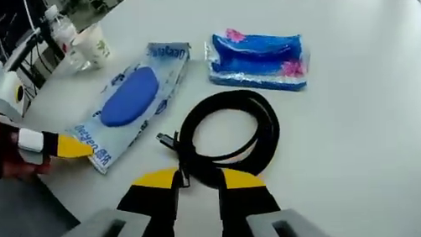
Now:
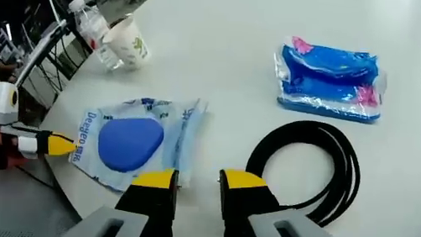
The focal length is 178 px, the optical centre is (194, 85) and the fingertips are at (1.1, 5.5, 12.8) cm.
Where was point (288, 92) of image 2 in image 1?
[217, 71]
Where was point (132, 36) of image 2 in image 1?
[97, 39]
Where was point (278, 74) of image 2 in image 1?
[208, 57]
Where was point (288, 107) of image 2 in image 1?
[218, 83]
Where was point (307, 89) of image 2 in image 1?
[234, 67]
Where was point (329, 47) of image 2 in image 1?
[262, 35]
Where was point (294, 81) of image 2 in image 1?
[224, 62]
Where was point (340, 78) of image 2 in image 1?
[264, 56]
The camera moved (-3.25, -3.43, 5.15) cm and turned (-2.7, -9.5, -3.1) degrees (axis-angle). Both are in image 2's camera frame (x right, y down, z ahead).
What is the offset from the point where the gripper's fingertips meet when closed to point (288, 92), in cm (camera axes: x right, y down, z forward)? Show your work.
Match in image 1: (217, 71)
Lens distortion: too large to triangulate
Estimated depth ~ 17.3 cm
Right of the camera ~ 10.3 cm
Down from the camera ~ 0.8 cm
From the fingertips = (right, down, depth) - fingertips = (10.3, 0.8, 17.3) - (1.1, 5.5, 12.8) = (9.2, -4.7, 4.5) cm
Is that point where the fingertips would close? no
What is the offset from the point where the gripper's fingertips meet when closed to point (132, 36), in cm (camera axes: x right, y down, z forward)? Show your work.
Match in image 1: (97, 39)
Lens distortion: too large to triangulate
Estimated depth ~ 28.4 cm
Right of the camera ~ -10.5 cm
Down from the camera ~ -8.5 cm
From the fingertips = (right, down, depth) - fingertips = (-10.5, -8.5, 28.4) - (1.1, 5.5, 12.8) = (-11.6, -14.0, 15.6) cm
Is that point where the fingertips would close? no
